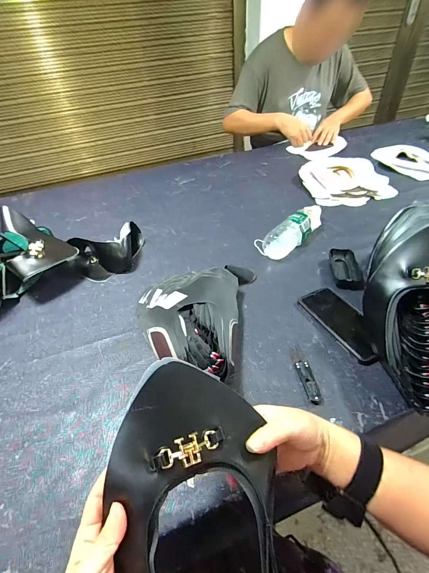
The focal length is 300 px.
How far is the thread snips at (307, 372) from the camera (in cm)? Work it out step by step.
Edges: (293, 347), (319, 405)
True size ≈ 9.6 cm
Size in pixels = sqrt((319 - 293)^2 + (405 - 347)^2) = 64 px
Distance = focal length * true size / size in pixels = 300 * 9.6 / 64 = 45.0 cm
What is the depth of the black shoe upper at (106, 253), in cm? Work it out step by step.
Edges: (75, 263), (143, 243)
True size ≈ 16.3 cm
Size in pixels = sqrt((143 - 75)^2 + (263 - 243)^2) = 71 px
Distance = focal length * true size / size in pixels = 300 * 16.3 / 71 = 68.9 cm
